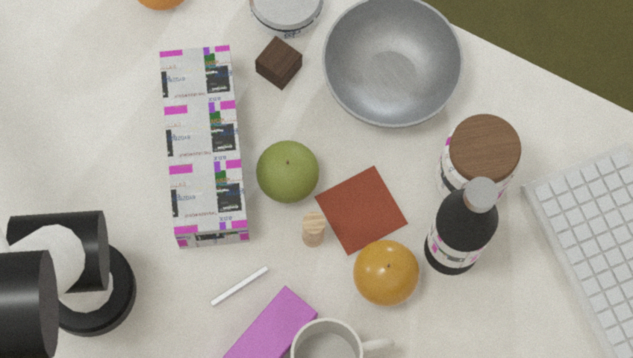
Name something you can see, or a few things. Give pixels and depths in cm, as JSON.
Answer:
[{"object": "bowl", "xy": [392, 62], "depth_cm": 142.3}]

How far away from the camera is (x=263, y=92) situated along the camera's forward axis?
1.415 metres

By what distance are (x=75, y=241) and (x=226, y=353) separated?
255 millimetres

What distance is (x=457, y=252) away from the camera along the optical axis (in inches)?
49.41

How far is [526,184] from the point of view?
1.376m

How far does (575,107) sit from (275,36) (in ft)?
1.141

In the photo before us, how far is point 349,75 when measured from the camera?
141.4 centimetres

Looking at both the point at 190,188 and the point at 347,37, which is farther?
the point at 347,37

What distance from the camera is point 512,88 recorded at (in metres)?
1.421

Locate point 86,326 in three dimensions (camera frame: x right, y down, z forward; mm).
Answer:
(-239, 153, 1303)

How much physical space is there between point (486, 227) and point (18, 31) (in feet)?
1.938

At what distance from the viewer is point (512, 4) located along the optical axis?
2262mm

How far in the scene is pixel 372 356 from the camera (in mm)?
1334

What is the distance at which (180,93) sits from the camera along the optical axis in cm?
133.8

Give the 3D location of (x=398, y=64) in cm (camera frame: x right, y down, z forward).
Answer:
(9.3, -13.0, 142.3)

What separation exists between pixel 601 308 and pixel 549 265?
73 millimetres

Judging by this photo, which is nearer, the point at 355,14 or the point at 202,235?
the point at 202,235
